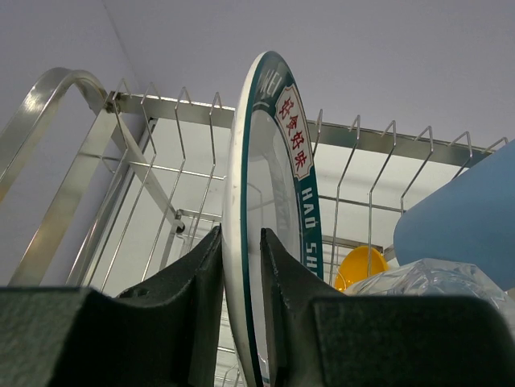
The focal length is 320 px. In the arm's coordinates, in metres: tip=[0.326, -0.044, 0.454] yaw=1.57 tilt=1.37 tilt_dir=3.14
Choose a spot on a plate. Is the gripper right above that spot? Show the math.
Plate: at (270, 185)
Spot straight below the gripper: (243, 233)
Offset right in the picture ~ 0.016 m
Offset up in the picture ~ 0.048 m
Picture right, in the arm's axes = (cos(yaw), sin(yaw)) = (cos(1.57), sin(1.57)) = (0.001, 1.000)
Picture up, in the arm's axes = (-sin(yaw), cos(yaw)) = (-1.000, 0.001)
Move = offset right * picture right + offset up * picture up = 0.016 * (0.001, 1.000) + 0.048 * (-1.000, 0.001) = (-0.048, 0.016) m
Target = tip + move = (0.326, -0.044) + (-0.048, 0.016) = (0.278, -0.028) m
Length of the move = sqrt((-0.048)**2 + 0.016**2) = 0.051 m
Lined up (within 0.02 m)? 0.051 >= 0.02, so no
